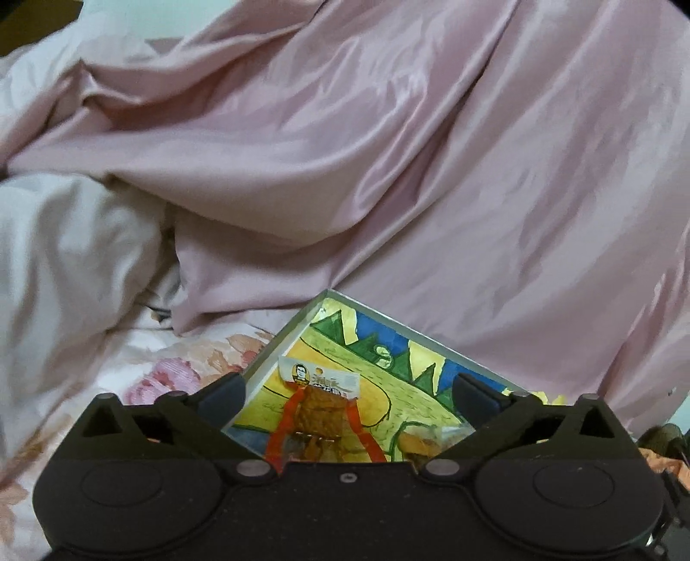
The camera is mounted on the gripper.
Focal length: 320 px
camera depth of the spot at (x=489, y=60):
28.0 centimetres.
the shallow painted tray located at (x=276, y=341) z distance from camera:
27.6 centimetres.
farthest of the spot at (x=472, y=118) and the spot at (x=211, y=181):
The spot at (x=472, y=118).
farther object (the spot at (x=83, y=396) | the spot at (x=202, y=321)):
The spot at (x=202, y=321).
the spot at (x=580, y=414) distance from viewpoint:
7.1 centimetres.
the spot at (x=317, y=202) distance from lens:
28.4 centimetres.
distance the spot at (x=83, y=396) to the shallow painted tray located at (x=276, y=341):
19.8 centimetres.
